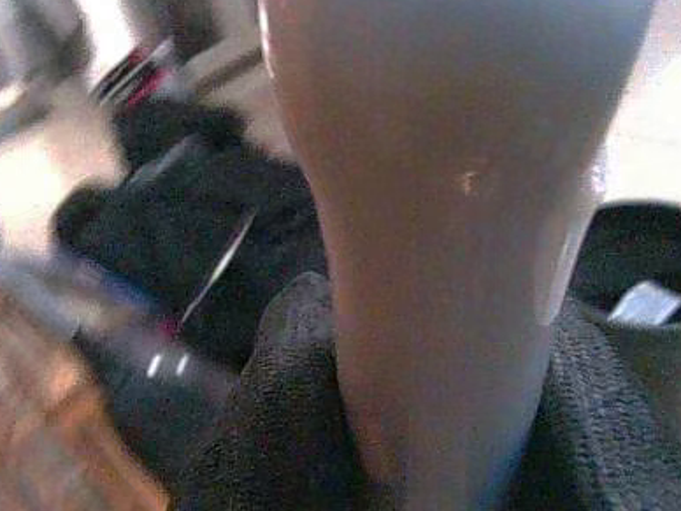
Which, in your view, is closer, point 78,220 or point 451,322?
point 451,322

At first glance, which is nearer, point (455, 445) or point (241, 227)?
point (455, 445)

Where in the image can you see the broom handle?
(467,187)

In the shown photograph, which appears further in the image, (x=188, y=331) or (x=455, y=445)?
(x=188, y=331)

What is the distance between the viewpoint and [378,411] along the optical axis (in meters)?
0.064

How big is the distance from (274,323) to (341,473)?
2.0 centimetres

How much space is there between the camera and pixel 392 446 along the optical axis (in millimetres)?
66

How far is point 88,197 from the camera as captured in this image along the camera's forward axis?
0.949m

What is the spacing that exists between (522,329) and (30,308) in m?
0.788

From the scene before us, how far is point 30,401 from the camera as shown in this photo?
0.568m

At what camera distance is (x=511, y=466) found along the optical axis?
2.67 inches

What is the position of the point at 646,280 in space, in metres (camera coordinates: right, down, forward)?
(0.411, 0.034, 0.948)

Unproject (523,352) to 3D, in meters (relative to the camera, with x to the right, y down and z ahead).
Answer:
(0.015, 0.008, 0.060)

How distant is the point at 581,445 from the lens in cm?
6.0

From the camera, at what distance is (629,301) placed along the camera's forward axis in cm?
93.8

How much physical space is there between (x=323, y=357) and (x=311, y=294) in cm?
1.2

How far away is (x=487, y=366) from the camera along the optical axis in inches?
2.33
